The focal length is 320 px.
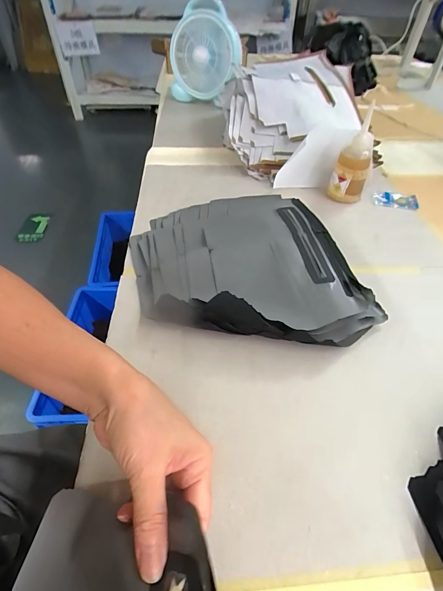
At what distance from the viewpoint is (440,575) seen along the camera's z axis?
246 mm

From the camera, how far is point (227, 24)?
2.704 ft

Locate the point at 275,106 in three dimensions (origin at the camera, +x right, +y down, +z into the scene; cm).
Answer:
(11.8, -41.2, 70.7)

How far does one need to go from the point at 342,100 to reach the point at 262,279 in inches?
20.94

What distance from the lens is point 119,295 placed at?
439mm

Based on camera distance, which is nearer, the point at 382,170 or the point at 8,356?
the point at 8,356

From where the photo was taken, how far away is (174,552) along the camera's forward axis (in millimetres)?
211

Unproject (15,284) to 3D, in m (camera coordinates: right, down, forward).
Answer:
(-0.182, -0.010, 0.287)

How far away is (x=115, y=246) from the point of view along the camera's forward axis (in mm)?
1588

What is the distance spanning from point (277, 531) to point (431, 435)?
18.1cm

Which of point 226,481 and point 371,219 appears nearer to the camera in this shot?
point 226,481

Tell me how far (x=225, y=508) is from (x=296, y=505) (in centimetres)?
6.1

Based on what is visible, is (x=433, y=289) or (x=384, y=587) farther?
(x=433, y=289)

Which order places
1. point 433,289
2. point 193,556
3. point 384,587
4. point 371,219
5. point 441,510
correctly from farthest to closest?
point 371,219, point 433,289, point 441,510, point 384,587, point 193,556

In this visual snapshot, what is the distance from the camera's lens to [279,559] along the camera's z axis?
251 mm

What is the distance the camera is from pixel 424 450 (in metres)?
0.31

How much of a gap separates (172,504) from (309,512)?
128mm

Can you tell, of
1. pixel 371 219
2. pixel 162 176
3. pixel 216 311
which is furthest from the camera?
pixel 162 176

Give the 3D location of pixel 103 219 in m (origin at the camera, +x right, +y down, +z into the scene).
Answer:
(-0.549, -0.355, 1.518)

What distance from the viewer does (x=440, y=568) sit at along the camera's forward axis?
0.816 feet

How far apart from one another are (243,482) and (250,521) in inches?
1.16

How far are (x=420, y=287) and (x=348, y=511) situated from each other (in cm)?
34.8

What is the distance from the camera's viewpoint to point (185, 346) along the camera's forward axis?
1.259 ft
